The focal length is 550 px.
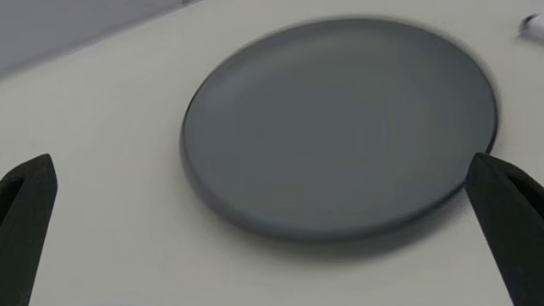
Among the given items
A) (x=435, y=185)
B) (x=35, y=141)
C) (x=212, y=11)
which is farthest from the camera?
(x=212, y=11)

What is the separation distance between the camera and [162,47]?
0.543m

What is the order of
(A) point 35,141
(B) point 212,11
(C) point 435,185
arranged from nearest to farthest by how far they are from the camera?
(C) point 435,185 → (A) point 35,141 → (B) point 212,11

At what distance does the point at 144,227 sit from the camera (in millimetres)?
388

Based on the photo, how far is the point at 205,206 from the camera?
1.287 feet

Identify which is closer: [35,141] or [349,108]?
[349,108]

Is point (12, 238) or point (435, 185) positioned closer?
point (12, 238)

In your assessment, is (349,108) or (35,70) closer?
(349,108)

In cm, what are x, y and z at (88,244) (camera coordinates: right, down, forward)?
(-13.5, 6.7, 38.6)

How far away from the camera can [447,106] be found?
400 mm

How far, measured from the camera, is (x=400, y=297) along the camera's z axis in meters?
0.317

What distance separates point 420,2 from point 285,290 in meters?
0.307

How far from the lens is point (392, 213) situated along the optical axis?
34.1cm

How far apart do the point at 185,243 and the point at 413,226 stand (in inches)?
5.94

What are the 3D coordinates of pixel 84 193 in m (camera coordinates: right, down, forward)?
(-0.150, 0.033, 0.424)

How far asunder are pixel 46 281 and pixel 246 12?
32.6 centimetres

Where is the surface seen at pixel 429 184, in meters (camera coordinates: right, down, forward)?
(0.099, 0.021, 0.355)

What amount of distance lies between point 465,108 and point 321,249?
0.142m

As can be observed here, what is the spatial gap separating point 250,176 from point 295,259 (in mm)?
74

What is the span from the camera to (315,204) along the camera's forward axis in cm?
36.5

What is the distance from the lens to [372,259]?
1.110ft

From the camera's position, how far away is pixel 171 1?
585 millimetres

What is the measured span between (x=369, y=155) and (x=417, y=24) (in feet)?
0.423
